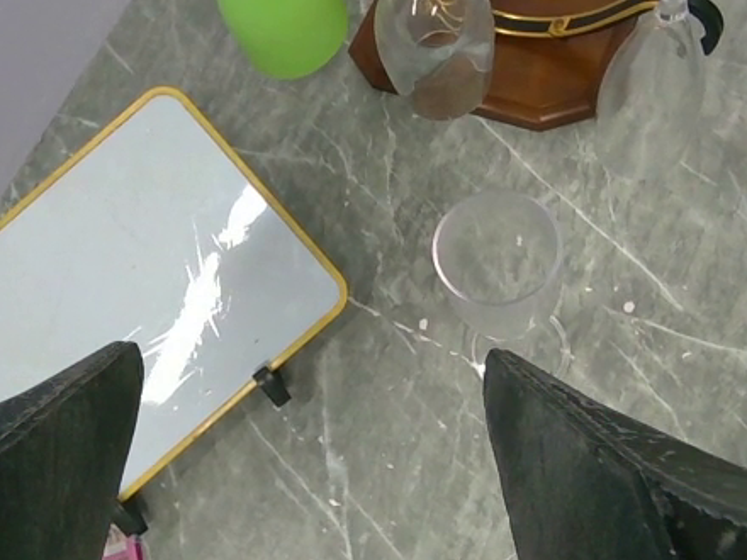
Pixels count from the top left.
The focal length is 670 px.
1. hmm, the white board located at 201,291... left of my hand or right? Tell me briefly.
The white board located at 201,291? left.
